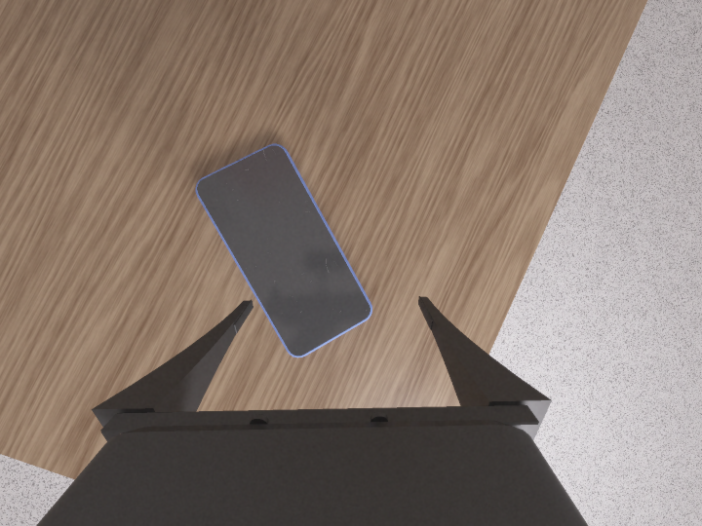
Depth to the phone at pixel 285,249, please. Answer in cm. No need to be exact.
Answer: 19
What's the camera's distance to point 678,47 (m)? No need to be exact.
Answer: 1.01
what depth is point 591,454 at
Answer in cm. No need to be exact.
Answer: 98
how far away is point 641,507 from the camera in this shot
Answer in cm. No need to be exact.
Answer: 101
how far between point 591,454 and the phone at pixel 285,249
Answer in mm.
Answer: 1515
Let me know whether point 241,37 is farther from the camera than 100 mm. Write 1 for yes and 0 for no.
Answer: 1
